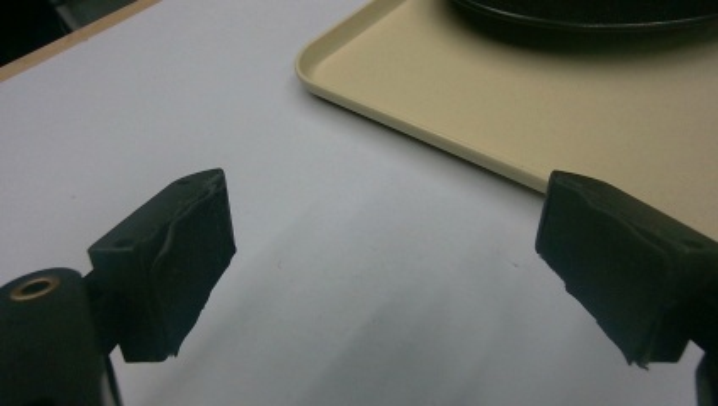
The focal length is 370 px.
[request] How do the point at 168,17 and the point at 55,102 compare, which is closer to the camera?
[reply] The point at 55,102.
[request] what is distance of the point at 419,63 to the camera
(in meters)
[reply] 0.230 meters.
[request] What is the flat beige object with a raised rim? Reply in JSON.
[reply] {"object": "tray"}
[request] Tell me whether the point at 287,310 is closer to the camera than the point at 674,27. True or false?
[reply] True.
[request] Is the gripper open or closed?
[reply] The gripper is open.
[request] Which has the larger distance to the camera, the point at 456,388 or the spot located at 585,16?
[reply] The spot located at 585,16.
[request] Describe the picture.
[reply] Two dark gripper fingers are held apart over a white table, with a beige tray at the upper right carrying a partly visible black, round-edged object.
